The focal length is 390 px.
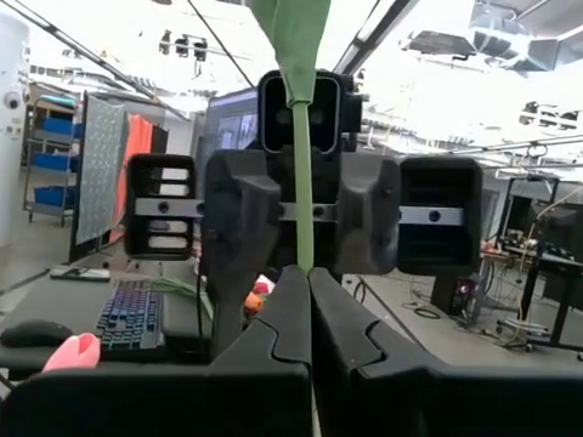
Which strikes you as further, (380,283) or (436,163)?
(380,283)

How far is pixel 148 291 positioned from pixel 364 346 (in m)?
1.050

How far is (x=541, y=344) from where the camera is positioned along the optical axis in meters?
4.216

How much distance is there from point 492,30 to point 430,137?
4.644 feet

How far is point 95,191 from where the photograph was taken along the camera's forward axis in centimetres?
396.8

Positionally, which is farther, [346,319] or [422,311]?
[422,311]

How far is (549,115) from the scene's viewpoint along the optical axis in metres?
4.785

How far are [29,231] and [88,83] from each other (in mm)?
2065

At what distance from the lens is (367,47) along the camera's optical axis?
2.985 metres

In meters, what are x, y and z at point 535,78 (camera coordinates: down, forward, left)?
(-1.534, 4.417, -2.654)

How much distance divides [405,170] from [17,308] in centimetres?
96.2

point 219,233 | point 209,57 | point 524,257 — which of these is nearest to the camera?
point 219,233

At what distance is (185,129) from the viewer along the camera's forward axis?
5.424m

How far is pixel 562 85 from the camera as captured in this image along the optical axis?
4.391 m

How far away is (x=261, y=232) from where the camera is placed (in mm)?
174

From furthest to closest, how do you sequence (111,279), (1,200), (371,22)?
(1,200)
(371,22)
(111,279)

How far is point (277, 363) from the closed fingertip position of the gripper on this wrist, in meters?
0.051

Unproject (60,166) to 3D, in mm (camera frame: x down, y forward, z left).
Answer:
(-693, 5054, 3106)

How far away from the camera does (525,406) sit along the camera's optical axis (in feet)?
0.117

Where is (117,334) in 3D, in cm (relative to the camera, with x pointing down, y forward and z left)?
(24.0, 78.6, 36.1)

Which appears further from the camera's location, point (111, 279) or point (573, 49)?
point (573, 49)

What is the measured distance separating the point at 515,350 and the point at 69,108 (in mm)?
5931

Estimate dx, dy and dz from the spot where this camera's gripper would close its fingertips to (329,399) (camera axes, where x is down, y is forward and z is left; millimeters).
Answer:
(17, -31, -4)

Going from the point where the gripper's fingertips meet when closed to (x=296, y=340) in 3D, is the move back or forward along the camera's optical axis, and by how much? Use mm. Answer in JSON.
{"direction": "back", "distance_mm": 43}

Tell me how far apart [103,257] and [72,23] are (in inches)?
106.98

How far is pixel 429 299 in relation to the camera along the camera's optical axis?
5.359m

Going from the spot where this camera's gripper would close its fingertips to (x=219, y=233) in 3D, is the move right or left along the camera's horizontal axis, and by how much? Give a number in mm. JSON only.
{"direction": "left", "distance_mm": 38}
